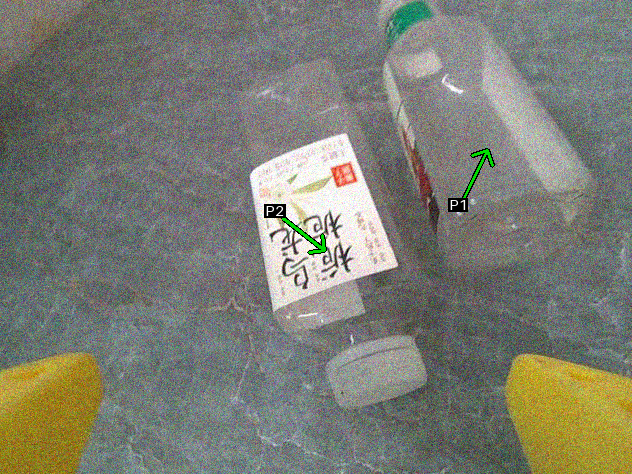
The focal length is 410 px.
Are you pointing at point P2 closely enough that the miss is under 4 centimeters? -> yes
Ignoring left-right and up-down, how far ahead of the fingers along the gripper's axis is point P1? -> 10.1 centimeters
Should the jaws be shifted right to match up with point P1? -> yes
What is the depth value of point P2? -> 18.3 centimeters
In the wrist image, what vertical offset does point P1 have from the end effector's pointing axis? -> up 2.3 centimeters
